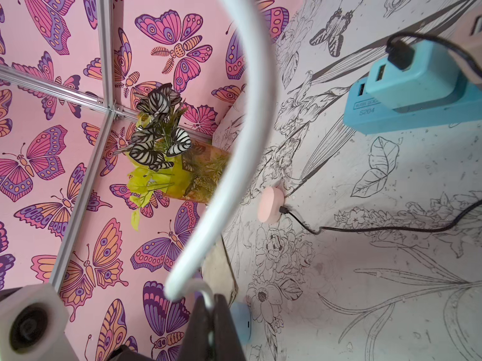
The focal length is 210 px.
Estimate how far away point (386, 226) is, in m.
0.205
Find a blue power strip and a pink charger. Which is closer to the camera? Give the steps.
Blue power strip: at (367, 116), depth ≈ 21.5 cm
Pink charger: at (272, 196), depth ≈ 34.5 cm
Compare the depths: 21.5 < 34.5
Closer: blue power strip
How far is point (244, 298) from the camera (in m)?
0.401
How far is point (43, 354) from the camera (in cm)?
12.0
